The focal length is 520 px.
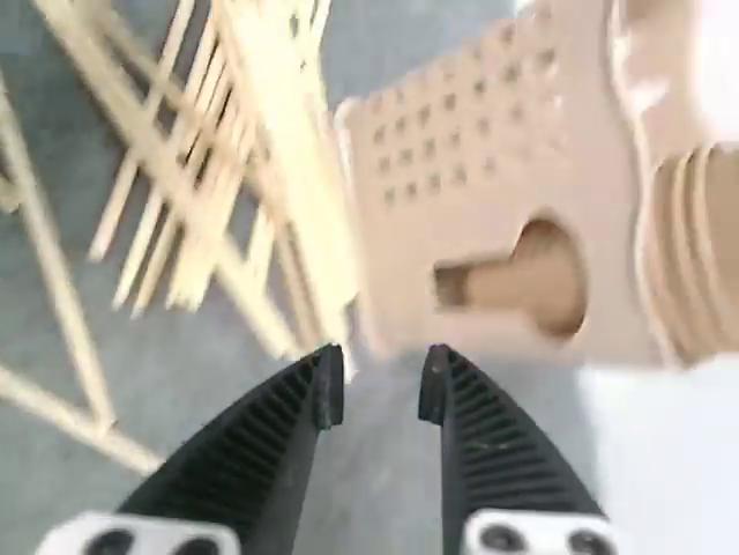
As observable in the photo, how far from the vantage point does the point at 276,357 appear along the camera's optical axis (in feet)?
0.836

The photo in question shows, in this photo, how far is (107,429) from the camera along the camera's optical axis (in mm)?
204

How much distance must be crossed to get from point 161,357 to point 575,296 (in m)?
0.169

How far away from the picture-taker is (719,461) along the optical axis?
1.299ft

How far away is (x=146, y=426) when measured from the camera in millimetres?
213

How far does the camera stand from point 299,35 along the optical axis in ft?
0.887

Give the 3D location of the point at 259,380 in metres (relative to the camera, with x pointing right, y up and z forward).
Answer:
(-0.058, -0.049, 0.248)

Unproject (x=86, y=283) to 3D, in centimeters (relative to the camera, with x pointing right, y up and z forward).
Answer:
(-11.4, -0.2, 20.2)

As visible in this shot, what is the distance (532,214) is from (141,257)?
0.524 ft

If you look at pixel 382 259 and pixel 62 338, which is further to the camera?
pixel 382 259

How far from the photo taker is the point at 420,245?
251mm

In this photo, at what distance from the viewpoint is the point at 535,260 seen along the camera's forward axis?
21.2 cm

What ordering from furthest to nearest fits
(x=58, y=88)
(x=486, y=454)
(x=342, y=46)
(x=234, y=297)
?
(x=342, y=46) > (x=234, y=297) > (x=58, y=88) > (x=486, y=454)

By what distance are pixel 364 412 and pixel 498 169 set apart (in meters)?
0.152

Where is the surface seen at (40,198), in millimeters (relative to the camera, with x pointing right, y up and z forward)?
(-127, 30, 194)

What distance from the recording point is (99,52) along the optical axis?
0.205 meters

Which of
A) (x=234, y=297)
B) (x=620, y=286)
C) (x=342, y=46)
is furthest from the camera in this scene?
(x=342, y=46)

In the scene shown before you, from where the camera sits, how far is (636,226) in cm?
17.4

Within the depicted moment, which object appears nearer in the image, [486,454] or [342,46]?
[486,454]

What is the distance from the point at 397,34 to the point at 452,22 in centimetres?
5.7

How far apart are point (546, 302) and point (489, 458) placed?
12.3 centimetres

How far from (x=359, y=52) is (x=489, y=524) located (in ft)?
0.928

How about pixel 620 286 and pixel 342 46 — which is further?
pixel 342 46
